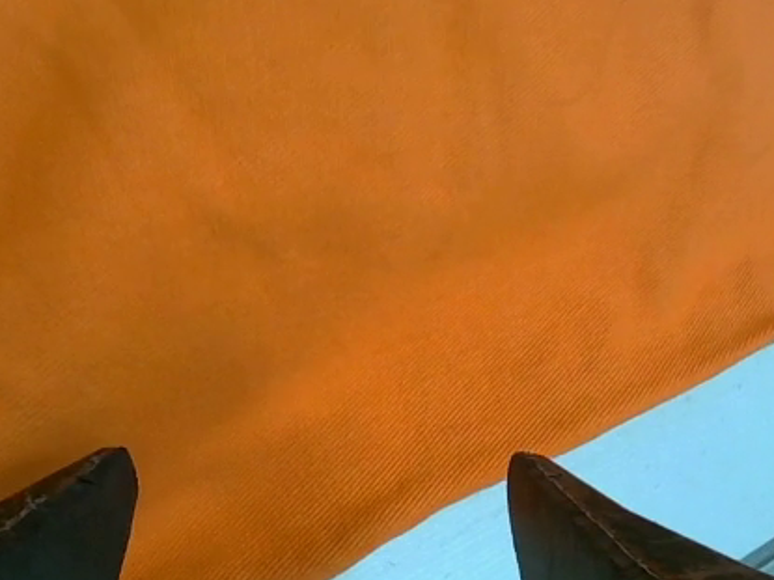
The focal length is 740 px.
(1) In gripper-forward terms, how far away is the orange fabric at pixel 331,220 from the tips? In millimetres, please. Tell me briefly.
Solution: Still 58 mm.
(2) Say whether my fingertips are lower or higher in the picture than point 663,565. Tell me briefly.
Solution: The fingertips are higher in the picture.
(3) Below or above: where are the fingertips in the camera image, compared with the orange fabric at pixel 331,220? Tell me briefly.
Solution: The fingertips appear below the orange fabric at pixel 331,220 in the camera image.
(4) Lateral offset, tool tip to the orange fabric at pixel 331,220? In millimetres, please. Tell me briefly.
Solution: Approximately 2 mm to the right.
